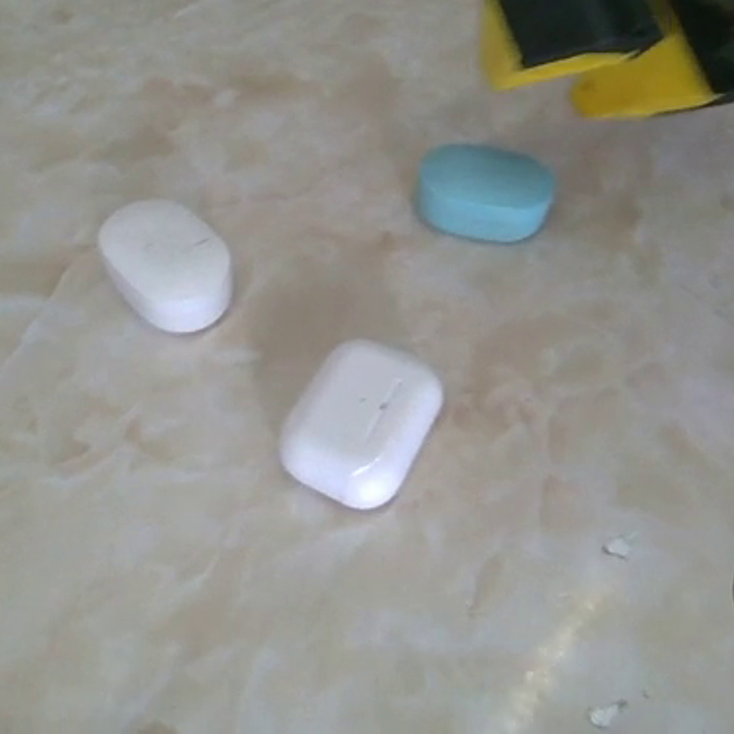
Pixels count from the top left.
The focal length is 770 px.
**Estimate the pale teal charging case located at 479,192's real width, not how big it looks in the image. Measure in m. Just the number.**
0.057

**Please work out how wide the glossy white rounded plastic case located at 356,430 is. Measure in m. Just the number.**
0.043

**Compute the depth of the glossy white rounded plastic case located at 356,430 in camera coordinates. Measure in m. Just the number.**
0.250

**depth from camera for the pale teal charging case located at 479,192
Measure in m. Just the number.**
0.326

